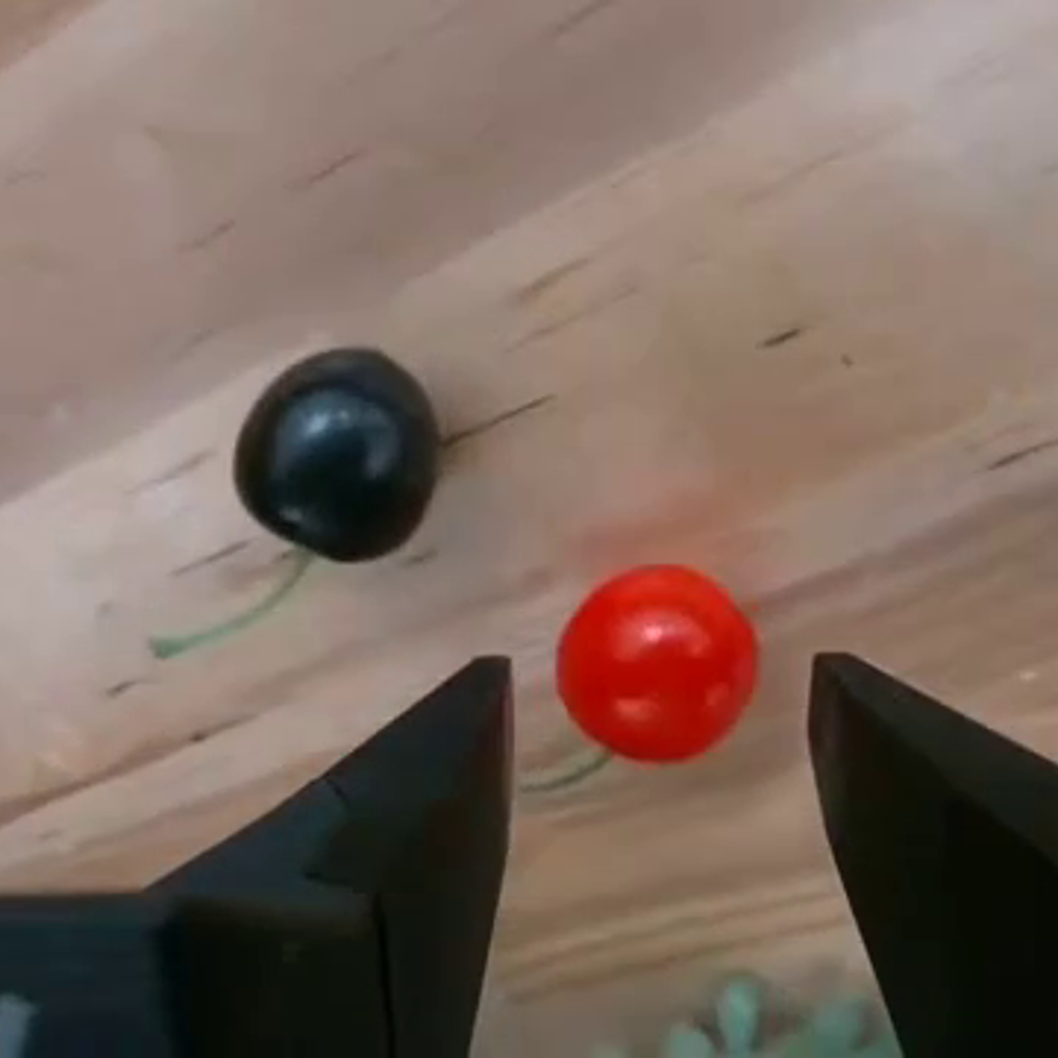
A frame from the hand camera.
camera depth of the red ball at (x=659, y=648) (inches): 4.6
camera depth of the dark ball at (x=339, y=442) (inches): 4.3
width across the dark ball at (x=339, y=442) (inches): 0.9
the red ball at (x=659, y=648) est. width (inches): 1.0
